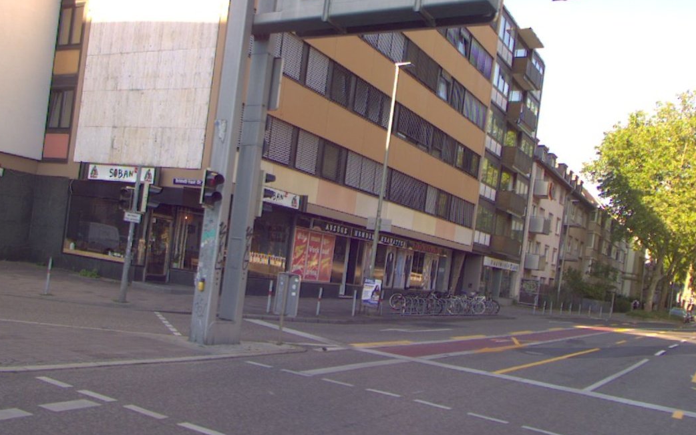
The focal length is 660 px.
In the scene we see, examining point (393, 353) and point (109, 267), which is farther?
point (109, 267)

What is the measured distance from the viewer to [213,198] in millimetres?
10649

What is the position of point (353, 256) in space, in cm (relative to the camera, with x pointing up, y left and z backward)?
(-167, -24, -2924)

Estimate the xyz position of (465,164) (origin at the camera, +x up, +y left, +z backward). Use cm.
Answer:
(302, -704, -4023)

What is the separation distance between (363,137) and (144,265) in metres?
10.7

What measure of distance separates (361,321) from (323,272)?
5.77 meters

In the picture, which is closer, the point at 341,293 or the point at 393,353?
the point at 393,353

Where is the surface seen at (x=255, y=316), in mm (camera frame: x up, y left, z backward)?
(-2614, 2551, -17899)

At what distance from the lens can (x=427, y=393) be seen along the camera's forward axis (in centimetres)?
899

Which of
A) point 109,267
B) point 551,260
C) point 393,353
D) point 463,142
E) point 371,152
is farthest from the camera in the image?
point 551,260

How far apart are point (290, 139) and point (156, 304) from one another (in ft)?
25.4

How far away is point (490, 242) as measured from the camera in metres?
43.2

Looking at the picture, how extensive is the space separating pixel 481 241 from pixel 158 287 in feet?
85.8

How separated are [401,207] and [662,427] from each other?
22.0 metres

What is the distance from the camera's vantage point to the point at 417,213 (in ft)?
106

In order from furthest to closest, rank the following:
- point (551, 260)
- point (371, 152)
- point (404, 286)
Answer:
point (551, 260) → point (404, 286) → point (371, 152)

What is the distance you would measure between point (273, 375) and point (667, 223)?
184 feet

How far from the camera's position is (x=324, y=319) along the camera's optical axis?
64.9 ft

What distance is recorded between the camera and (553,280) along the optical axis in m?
61.6

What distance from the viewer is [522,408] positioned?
29.0 feet

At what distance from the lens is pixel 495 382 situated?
35.9 feet

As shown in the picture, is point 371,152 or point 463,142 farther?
point 463,142

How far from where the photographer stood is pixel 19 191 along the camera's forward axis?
2222 cm
